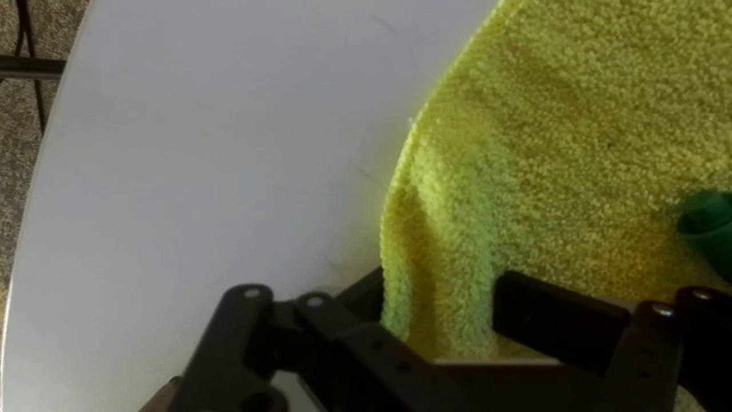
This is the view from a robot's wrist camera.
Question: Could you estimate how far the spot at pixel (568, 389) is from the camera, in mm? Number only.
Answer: 88

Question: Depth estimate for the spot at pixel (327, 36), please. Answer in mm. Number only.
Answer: 136

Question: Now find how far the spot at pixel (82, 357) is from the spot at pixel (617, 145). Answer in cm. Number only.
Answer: 24.6

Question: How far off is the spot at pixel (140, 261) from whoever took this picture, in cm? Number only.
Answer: 18.0

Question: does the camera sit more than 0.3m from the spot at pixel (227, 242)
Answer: no

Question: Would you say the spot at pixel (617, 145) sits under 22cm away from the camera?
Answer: yes

